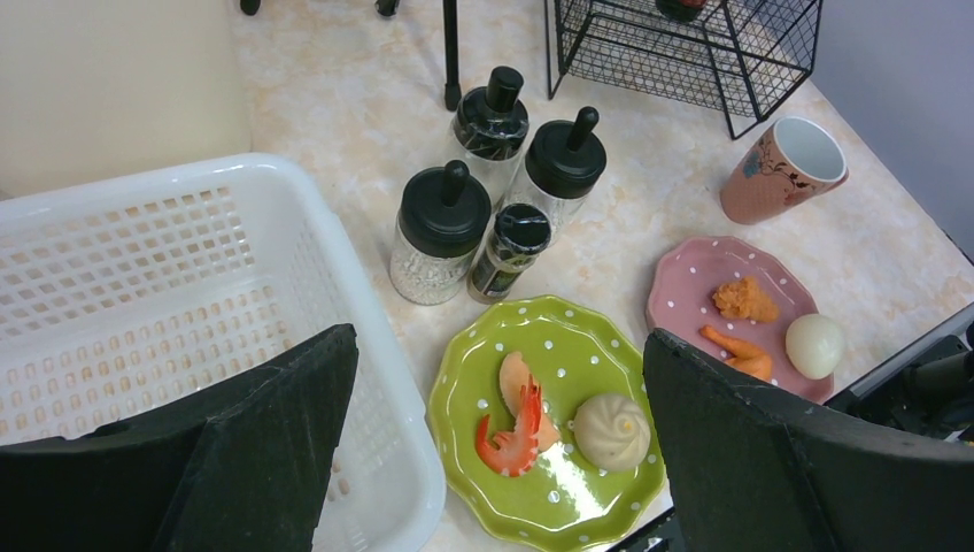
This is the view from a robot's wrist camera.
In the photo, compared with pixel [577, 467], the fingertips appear higher.
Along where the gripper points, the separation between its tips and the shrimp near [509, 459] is 5 cm.
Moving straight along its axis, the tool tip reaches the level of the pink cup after 29 cm.
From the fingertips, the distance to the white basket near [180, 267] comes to 30 cm.
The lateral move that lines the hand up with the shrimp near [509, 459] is 1 cm to the right.
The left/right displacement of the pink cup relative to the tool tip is 28 cm to the right.
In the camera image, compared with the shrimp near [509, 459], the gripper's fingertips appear higher.
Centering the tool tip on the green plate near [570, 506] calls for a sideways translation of 6 cm to the right.
